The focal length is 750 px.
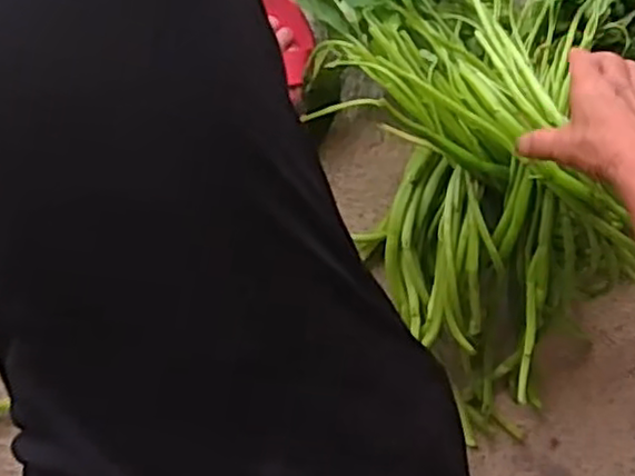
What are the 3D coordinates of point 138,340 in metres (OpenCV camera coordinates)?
(-0.064, 0.037, 0.307)

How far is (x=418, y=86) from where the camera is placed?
2.019ft

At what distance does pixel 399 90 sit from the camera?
24.45 inches

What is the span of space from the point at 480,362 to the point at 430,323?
0.084m

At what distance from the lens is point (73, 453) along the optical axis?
1.048ft

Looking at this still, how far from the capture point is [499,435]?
2.463ft

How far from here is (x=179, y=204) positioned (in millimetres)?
298

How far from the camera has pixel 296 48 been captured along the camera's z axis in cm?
68.7

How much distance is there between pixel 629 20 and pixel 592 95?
261mm

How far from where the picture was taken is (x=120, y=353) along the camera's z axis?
307 mm

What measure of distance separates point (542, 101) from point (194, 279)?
1.314 feet

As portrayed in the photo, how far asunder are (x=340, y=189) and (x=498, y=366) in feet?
0.761

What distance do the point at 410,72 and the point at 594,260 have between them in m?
0.269

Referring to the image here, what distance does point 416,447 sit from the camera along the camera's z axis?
0.327m

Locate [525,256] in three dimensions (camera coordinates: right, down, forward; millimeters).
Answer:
(186, 17, 654)

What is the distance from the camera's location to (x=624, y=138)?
43.3cm

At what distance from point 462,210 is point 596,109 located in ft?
0.673

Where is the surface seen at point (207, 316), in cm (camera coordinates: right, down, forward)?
(-3.9, 2.9, 30.5)
